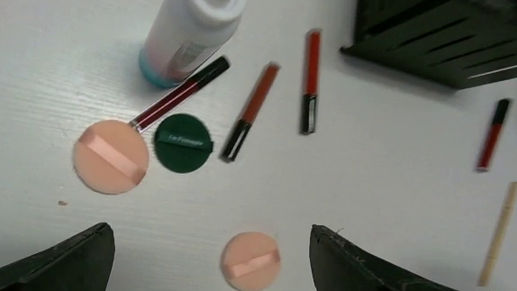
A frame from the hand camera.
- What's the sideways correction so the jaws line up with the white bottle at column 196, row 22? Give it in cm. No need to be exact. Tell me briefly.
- Close to 1 centimeter left.
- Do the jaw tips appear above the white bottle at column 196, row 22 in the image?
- No.
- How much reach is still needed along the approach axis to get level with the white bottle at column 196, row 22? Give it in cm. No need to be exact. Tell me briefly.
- 11 centimeters along the approach axis.
